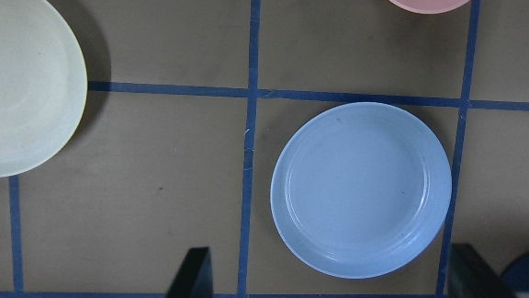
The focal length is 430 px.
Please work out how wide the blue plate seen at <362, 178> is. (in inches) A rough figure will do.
Close to 8 in.
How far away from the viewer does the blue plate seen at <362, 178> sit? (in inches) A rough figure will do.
19 in.
